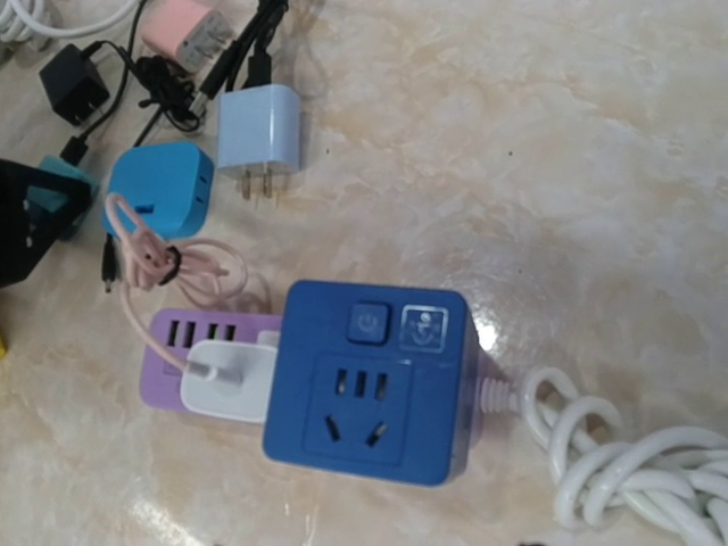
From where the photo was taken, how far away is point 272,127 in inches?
11.39

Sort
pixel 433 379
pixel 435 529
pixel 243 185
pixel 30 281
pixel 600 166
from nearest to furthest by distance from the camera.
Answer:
pixel 433 379 → pixel 435 529 → pixel 600 166 → pixel 243 185 → pixel 30 281

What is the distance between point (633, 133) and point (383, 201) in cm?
12.8

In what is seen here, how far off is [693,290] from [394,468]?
161mm

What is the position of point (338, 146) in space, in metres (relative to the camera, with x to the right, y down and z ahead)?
(-0.011, -0.069, 0.309)

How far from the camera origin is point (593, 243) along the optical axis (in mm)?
253

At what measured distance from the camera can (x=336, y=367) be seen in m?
0.177

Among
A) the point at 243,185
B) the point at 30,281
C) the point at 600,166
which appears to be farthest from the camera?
the point at 30,281

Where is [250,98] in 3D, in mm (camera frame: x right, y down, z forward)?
(-56, -92, 294)

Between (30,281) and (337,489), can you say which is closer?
(337,489)

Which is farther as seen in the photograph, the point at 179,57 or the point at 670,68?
the point at 179,57

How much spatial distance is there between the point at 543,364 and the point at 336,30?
228mm

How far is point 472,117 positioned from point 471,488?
18.0cm

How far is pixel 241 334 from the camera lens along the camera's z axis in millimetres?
260

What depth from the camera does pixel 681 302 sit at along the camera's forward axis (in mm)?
233

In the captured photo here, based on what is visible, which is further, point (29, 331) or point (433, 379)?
point (29, 331)

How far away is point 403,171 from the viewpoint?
0.961ft

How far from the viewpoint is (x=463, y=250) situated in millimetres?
271

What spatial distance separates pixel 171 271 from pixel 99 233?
0.157m

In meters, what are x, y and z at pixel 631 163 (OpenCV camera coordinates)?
(0.130, -0.052, 0.257)

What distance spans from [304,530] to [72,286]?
0.208 meters

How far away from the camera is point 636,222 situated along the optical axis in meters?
0.249

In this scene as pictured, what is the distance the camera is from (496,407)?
23.4 centimetres
